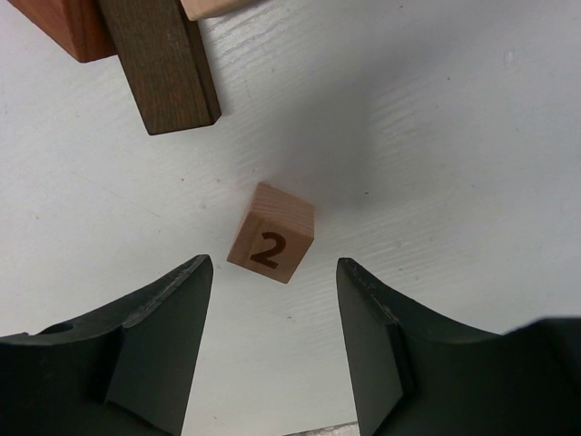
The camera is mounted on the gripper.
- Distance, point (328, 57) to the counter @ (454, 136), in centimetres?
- 6 centimetres
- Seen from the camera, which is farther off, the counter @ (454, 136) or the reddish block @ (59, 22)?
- the counter
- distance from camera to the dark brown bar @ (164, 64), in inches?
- 5 inches
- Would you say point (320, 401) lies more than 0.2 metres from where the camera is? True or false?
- true
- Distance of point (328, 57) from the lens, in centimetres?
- 14 centimetres
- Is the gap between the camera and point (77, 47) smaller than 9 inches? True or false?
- true
